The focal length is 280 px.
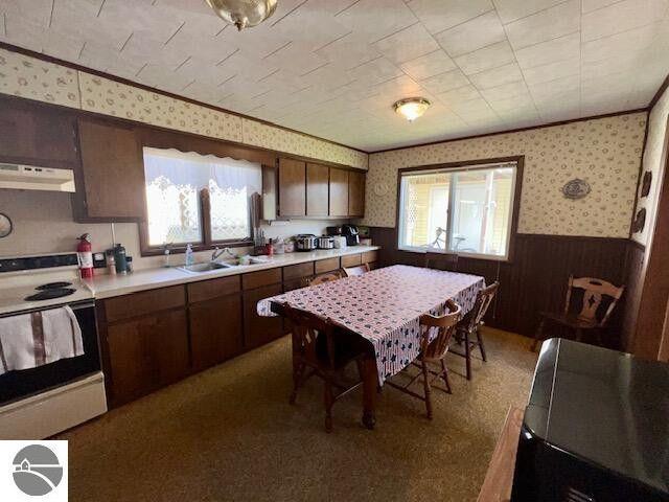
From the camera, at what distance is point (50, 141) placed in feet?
6.06

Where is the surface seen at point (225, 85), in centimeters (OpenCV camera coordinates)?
(-85, -129, 218)

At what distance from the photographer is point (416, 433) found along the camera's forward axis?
181cm

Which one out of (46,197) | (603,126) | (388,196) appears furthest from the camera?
(388,196)

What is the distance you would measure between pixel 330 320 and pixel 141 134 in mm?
2145

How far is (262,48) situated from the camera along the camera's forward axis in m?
1.68

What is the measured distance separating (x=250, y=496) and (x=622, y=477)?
1.56 metres

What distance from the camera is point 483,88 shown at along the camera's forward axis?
7.14 feet

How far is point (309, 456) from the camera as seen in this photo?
5.38 feet

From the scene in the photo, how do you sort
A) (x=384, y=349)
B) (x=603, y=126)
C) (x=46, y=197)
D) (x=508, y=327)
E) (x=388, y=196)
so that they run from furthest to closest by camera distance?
(x=388, y=196) > (x=508, y=327) > (x=603, y=126) > (x=46, y=197) > (x=384, y=349)

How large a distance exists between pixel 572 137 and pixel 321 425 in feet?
11.6

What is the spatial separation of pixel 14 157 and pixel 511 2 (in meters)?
2.86

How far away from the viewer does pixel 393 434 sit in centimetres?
180

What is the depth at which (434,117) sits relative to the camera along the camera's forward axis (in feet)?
9.31

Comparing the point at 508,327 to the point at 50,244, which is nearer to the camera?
the point at 50,244

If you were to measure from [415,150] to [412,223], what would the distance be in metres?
1.04

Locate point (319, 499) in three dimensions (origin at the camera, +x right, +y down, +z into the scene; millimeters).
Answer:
(-75, 1229, 1394)

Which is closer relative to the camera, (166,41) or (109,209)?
(166,41)

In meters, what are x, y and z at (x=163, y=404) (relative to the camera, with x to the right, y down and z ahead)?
(-1.25, 1.12, 2.06)

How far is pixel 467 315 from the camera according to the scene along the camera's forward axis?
2.56 m

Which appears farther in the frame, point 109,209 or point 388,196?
point 388,196

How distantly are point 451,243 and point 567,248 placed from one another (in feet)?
4.03

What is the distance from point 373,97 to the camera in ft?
7.81
